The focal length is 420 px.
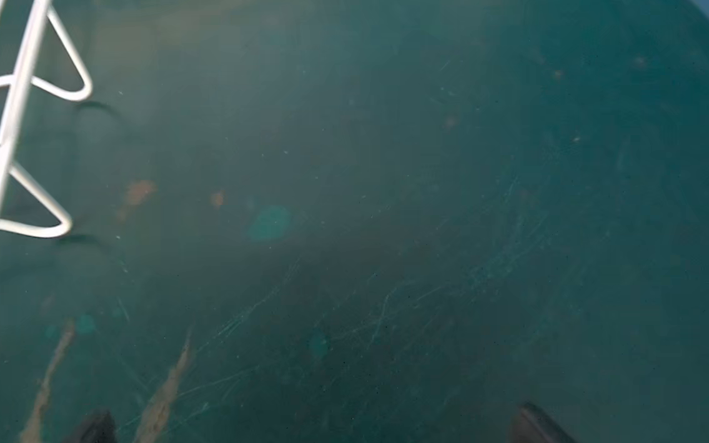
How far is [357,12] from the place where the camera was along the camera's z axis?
0.799 ft

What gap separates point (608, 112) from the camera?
21.2cm

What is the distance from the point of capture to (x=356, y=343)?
0.545 feet

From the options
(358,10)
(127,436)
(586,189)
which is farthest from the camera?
(358,10)

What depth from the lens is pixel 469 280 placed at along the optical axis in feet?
0.581

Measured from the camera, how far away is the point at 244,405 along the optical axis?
15.6cm

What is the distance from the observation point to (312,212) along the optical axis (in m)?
0.189

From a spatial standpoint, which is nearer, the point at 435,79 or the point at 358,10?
the point at 435,79

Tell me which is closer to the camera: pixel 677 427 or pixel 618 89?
pixel 677 427

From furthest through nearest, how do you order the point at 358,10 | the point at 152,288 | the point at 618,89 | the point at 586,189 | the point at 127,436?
the point at 358,10 > the point at 618,89 > the point at 586,189 > the point at 152,288 > the point at 127,436

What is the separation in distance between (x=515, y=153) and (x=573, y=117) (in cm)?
3.6

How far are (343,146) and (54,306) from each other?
0.146m

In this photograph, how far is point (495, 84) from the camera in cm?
21.9

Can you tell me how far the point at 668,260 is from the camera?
182mm

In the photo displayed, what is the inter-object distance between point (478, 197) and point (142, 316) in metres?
0.152

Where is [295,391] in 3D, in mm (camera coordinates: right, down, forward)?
(-23, 58, 159)

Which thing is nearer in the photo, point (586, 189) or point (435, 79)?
point (586, 189)

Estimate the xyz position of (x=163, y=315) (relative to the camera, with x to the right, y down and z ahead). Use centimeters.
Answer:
(-8.0, 3.6, 16.9)

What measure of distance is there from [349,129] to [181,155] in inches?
3.37

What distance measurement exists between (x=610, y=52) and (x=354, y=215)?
6.27 inches

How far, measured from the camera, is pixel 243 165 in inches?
7.84

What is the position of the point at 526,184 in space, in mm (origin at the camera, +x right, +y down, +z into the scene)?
(74, -17, 195)

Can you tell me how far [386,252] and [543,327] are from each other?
0.207 feet
